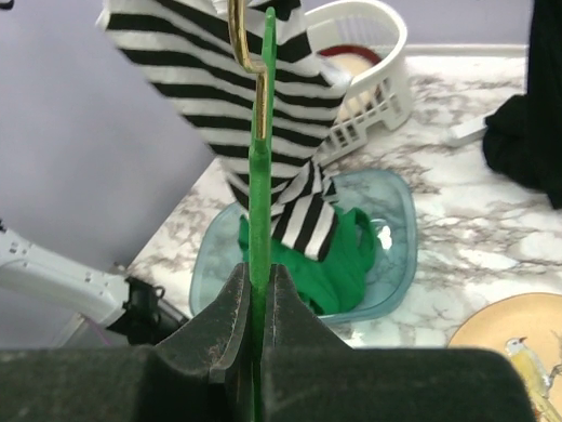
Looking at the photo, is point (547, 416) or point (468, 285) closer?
point (547, 416)

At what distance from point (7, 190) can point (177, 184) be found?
354 mm

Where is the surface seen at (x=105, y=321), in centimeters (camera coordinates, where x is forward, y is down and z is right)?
(61.5, 16.2, -25.7)

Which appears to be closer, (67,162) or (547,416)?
(547,416)

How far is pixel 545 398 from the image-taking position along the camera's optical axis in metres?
0.448

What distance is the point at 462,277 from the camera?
579 mm

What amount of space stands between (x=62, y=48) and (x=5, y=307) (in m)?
0.502

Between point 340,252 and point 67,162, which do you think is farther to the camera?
point 67,162

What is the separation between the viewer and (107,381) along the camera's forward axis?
0.106 feet

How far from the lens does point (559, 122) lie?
488mm

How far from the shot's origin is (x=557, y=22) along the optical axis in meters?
0.429

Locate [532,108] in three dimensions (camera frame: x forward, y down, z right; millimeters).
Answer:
(496, -120, 295)

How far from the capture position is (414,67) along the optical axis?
2.926ft

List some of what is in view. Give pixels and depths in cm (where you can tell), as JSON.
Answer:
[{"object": "white basket", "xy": [380, 36], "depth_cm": 81.8}, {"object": "hanger bar", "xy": [262, 171]}]

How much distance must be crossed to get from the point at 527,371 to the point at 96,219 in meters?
0.800

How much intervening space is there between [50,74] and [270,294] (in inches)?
32.12

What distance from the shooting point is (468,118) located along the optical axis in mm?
741

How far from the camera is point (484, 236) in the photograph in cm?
59.9
